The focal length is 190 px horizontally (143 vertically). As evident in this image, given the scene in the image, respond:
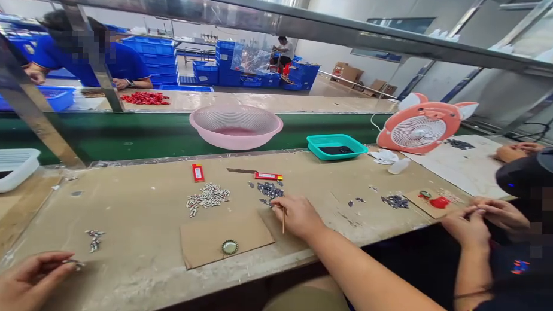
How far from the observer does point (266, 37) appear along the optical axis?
151.03 inches

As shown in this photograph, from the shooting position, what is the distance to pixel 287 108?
3.674ft

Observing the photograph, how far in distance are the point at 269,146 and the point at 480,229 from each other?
0.618m

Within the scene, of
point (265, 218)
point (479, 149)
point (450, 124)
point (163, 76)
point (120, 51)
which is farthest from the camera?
point (163, 76)

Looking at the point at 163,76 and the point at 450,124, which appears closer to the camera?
the point at 450,124

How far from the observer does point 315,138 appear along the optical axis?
73.6 cm

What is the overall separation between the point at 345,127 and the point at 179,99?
36.51 inches

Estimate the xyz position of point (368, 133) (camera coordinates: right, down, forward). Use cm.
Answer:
(46.8, -15.6, 100.3)

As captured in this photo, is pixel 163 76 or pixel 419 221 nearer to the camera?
pixel 419 221

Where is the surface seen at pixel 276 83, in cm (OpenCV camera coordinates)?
(-1.1, -180.9, 348.0)

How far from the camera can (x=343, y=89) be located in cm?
520.1

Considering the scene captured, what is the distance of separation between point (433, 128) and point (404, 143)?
119mm

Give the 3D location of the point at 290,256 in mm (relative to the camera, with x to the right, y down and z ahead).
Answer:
(27, 269, 392)

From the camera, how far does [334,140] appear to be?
761mm

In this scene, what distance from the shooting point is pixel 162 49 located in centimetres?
156.5

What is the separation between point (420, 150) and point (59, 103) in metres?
1.560

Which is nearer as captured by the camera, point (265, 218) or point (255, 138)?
point (265, 218)

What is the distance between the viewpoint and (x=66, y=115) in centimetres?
69.6

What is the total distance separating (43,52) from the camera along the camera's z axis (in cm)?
72.7

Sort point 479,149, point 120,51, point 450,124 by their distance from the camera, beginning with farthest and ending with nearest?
point 479,149 > point 120,51 > point 450,124

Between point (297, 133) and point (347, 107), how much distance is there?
0.703 m

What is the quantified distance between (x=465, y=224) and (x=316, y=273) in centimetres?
39.4

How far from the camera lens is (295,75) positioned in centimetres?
387.8
